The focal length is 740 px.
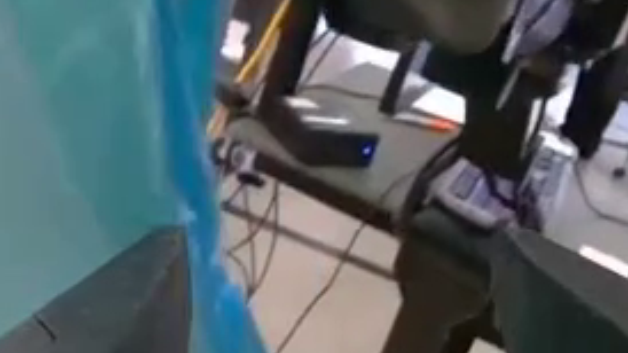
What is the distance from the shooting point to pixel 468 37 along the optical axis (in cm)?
15.5

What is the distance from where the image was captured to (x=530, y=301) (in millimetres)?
93

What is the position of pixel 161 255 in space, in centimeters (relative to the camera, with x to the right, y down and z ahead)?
(-1.9, 1.0, 9.2)

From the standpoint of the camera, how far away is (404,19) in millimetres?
156

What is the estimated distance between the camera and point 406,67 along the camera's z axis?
0.853 metres

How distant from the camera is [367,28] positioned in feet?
0.552

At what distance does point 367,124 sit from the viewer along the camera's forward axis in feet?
3.386

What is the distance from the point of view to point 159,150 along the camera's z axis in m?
0.122

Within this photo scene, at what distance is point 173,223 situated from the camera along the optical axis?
0.122 m

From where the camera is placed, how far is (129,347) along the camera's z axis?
0.073 m
